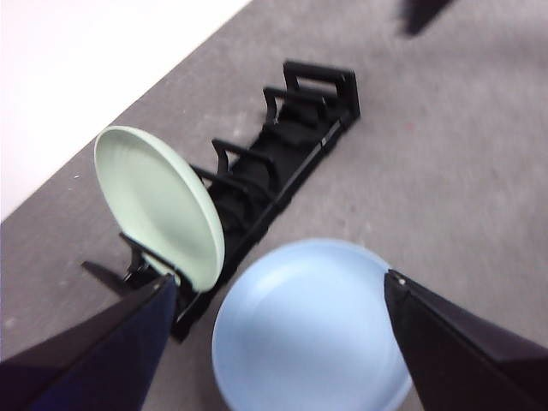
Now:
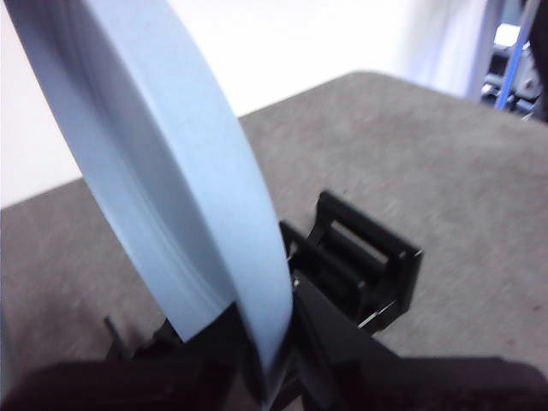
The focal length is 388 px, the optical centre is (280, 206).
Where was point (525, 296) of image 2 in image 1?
[430, 84]
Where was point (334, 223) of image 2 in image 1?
[299, 79]
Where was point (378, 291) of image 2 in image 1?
[337, 109]
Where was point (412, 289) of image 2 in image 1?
[357, 100]
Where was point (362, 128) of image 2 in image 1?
[301, 17]
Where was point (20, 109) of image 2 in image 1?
[52, 82]
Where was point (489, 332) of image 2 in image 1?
[410, 110]
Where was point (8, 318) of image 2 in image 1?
hidden
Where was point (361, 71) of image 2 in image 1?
out of view
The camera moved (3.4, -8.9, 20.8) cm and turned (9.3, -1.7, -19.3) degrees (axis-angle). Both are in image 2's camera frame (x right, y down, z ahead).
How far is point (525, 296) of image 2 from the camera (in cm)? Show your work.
Match in image 1: (430, 84)
Lens distortion: small
Corrected for the turn = (430, 84) rotated by (-9.3, 1.7, 19.3) degrees = (460, 205)
Shift in y = 205 - 296 = -91 px
Pixels from centre = 205 - 206 = -1 px
Depth = (focal length · move down - pixels from centre · move ahead) / shift = (388 · (-8.9) - (-1) · 20.8) / (-91) = (-3453.2 - (-20.8)) / (-91) = -3432.4 / (-91) = 37.7 cm
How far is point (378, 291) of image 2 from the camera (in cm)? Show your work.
Match in image 1: (337, 109)
Lens distortion: small
Corrected for the turn = (337, 109) rotated by (-9.3, 1.7, 19.3) degrees = (365, 198)
Shift in y = 198 - 291 = -93 px
Pixels from centre = 198 - 206 = -8 px
Depth = (focal length · move down - pixels from centre · move ahead) / shift = (388 · (-8.9) - (-8) · 20.8) / (-93) = (-3453.2 - (-166.4)) / (-93) = -3286.8 / (-93) = 35.3 cm
